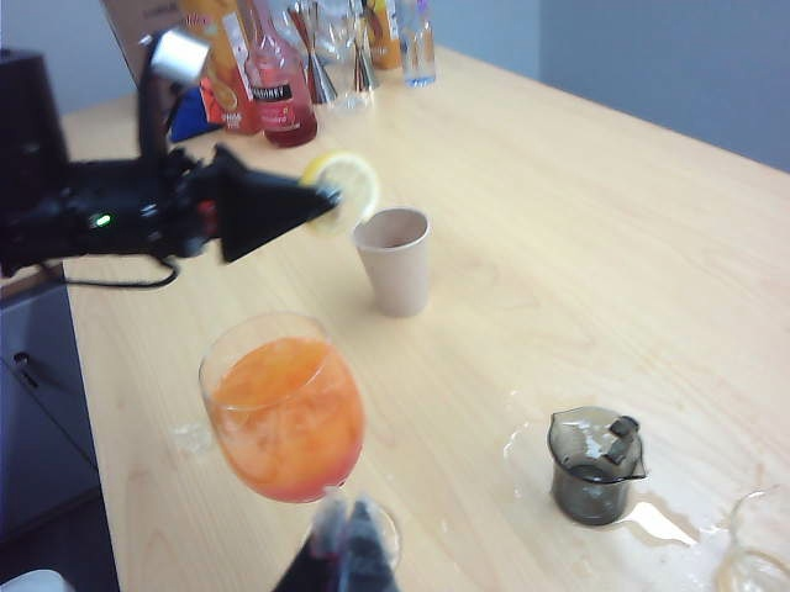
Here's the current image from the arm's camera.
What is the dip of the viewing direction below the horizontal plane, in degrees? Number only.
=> 40
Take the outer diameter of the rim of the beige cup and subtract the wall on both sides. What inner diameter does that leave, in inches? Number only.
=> 2.6
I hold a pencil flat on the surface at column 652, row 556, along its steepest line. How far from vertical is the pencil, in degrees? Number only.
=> 90
